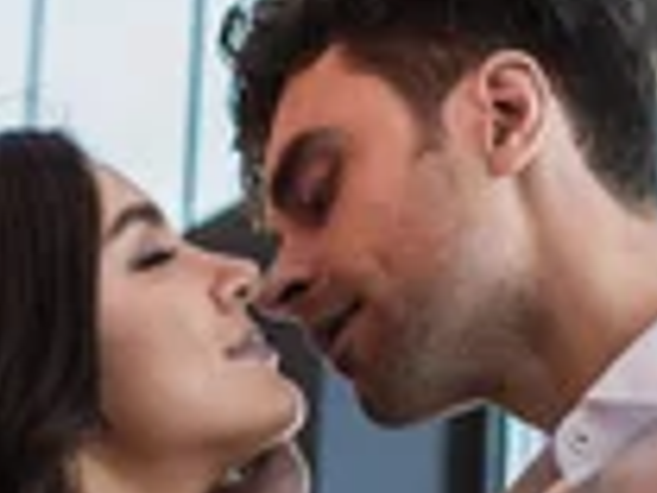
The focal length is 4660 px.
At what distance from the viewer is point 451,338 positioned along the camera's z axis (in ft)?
7.26

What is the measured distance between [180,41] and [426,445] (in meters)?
0.74

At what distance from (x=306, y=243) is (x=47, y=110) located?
2350 millimetres

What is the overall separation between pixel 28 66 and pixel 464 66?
2483 millimetres

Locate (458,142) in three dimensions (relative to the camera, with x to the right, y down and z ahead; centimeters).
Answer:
(6, -5, 228)

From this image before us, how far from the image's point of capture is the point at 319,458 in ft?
11.9

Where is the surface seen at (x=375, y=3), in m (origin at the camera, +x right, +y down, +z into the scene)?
(0.02, -0.12, 2.33)

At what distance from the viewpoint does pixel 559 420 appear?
7.32 feet

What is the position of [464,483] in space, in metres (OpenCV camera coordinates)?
(0.11, 0.19, 3.72)

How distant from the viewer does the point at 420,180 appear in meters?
2.26

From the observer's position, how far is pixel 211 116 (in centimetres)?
417

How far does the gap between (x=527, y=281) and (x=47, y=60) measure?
2.51m

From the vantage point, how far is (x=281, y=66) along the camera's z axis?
2391 millimetres

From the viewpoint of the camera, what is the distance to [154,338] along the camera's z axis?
219 centimetres

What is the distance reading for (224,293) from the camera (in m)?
2.21

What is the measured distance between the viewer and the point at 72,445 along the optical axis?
7.12 feet
